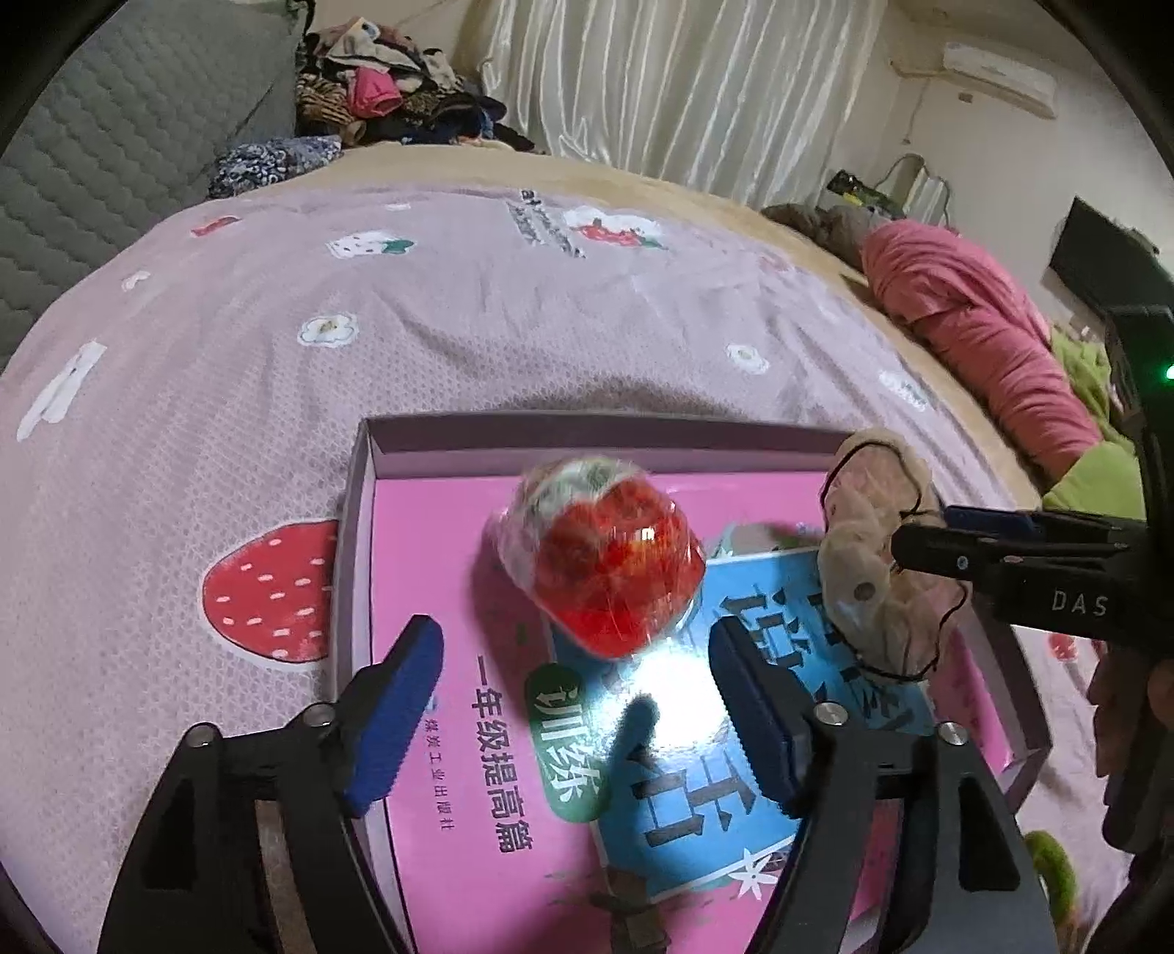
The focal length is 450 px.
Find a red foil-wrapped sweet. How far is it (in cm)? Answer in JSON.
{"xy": [588, 538], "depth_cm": 11.2}
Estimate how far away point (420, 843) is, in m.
0.092
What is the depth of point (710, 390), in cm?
25.2
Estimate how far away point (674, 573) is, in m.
0.117
